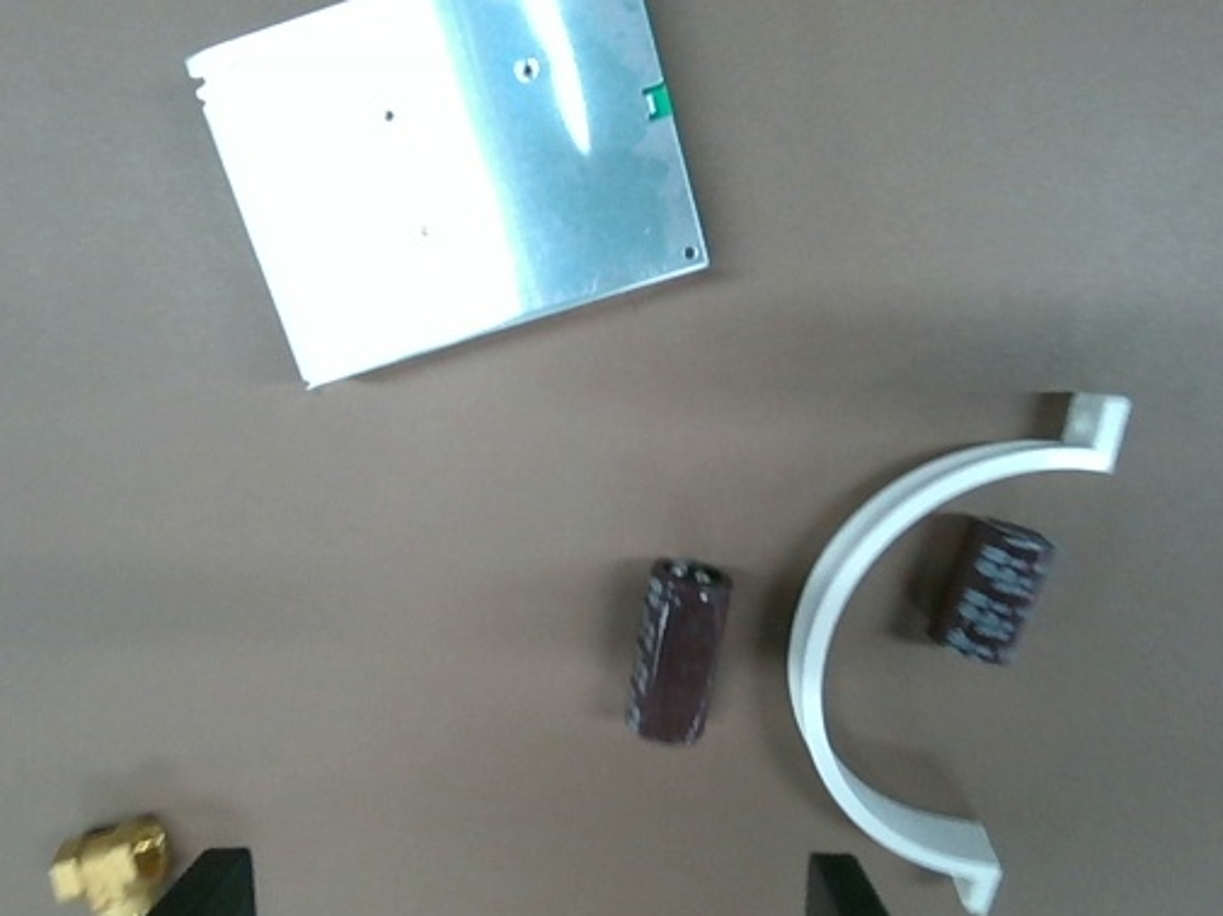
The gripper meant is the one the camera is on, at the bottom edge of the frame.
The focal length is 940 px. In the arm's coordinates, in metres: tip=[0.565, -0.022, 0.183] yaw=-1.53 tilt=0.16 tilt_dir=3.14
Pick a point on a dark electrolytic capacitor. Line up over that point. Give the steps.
Dark electrolytic capacitor: at (674, 648)
Where the gripper would land: (564, 591)
Offset right in the picture ≈ 0.038 m
Offset up in the picture ≈ -0.014 m
Picture right, in the arm's axes = (cos(yaw), sin(yaw)) = (cos(-1.53), sin(-1.53)) = (0.041, -0.999)
Picture up, in the arm's axes = (-sin(yaw), cos(yaw)) = (0.999, 0.041)
Move = offset right * picture right + offset up * picture up = 0.038 * (0.041, -0.999) + (-0.014) * (0.999, 0.041) = (-0.012, -0.039) m
Goal = tip + move = (0.565, -0.022) + (-0.012, -0.039) = (0.553, -0.061) m
Length of the move = sqrt((-0.012)^2 + (-0.039)^2) = 0.041 m
Lined up before moving (within 0.02 m)? 0.041 >= 0.02, so no
